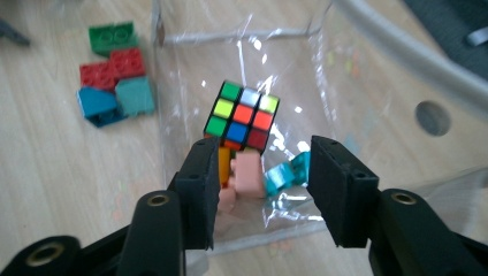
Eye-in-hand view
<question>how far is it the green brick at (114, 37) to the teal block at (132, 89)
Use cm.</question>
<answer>7.3 centimetres.</answer>
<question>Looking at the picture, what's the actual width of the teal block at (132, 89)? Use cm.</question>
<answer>3.3 centimetres.</answer>
